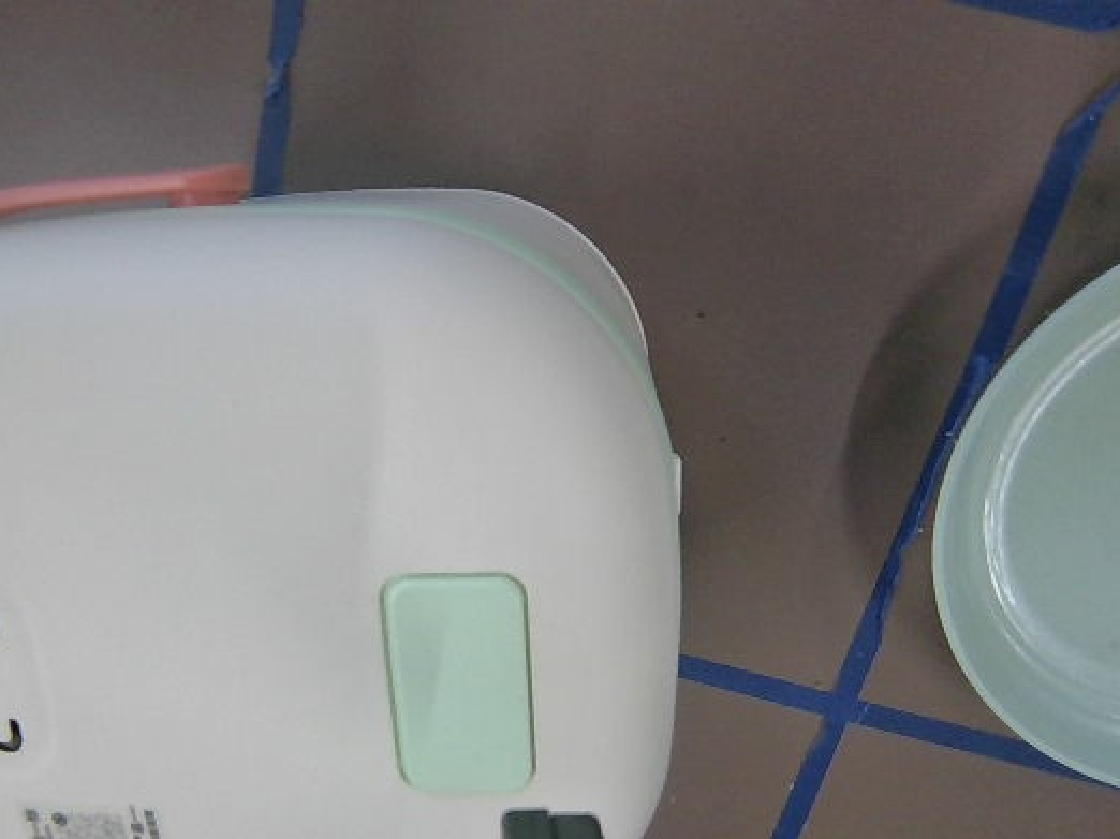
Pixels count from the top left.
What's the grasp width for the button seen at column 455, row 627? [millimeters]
Best guess: 25 millimeters.

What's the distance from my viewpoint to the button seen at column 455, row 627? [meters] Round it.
It's about 0.18 meters away.

